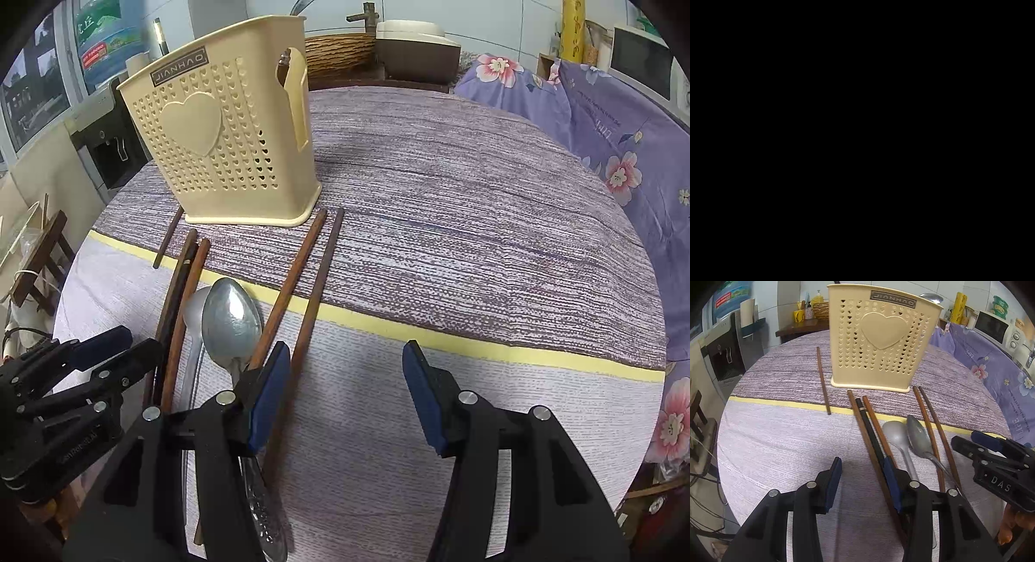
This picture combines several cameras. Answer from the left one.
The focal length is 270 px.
the depth at the spot at (126, 323)?
a) 16 centimetres
b) 30 centimetres
c) 56 centimetres
d) 8 centimetres
-> a
From this vantage point, how far off is the spot at (366, 152)?
a) 50 centimetres
b) 27 centimetres
-> b
what depth is the spot at (396, 334) at
a) 21 centimetres
b) 14 centimetres
-> b
